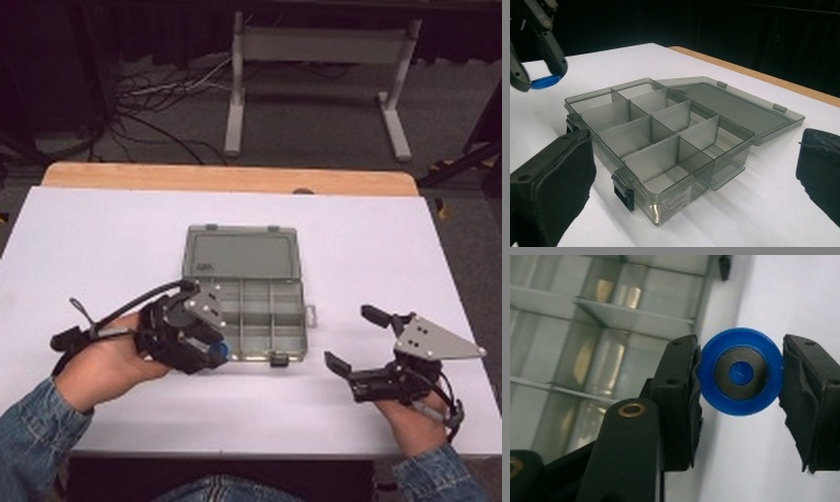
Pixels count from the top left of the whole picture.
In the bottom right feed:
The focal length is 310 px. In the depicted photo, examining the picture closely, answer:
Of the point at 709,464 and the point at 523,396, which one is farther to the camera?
the point at 523,396

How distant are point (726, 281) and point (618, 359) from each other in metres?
0.090

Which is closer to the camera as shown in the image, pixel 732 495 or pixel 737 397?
pixel 737 397

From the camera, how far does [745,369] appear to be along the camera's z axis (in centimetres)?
9.3

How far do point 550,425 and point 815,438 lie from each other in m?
0.144

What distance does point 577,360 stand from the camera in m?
0.191

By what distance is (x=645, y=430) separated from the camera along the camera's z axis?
0.066 m

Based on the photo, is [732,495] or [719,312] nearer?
[732,495]

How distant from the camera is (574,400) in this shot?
7.73 inches

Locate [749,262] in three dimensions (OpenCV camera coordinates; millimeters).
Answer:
(52, -81, 208)

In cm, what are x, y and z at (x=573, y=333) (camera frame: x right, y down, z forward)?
(-5.5, -2.5, 17.9)

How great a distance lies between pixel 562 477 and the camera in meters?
0.070

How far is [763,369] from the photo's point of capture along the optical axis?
0.092 metres

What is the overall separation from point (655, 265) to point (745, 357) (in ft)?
0.480

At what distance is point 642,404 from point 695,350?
3.0 centimetres

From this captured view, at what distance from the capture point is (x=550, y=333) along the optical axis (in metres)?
0.221

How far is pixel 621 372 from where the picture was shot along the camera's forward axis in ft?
0.682
